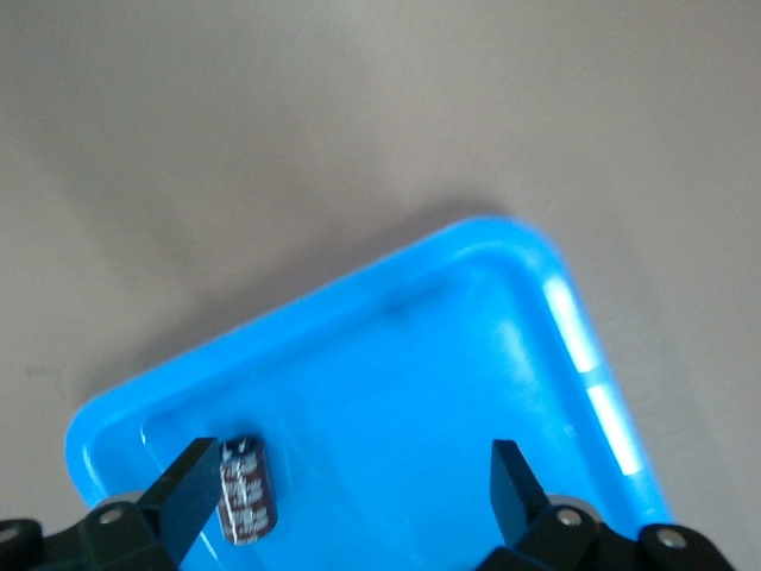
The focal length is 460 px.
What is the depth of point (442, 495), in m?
0.251
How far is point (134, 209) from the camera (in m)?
0.236
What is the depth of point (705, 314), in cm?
22.5
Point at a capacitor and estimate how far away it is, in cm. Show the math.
Pixel: (247, 489)
Endpoints: (234, 439), (252, 542)
Span in the image = sqrt((252 - 234)^2 + (542 - 439)^2) = 105 px
Real span: about 5.3 cm
Depth = focal length * real span / span in the image = 460 * 5.3 / 105 = 23.2 cm
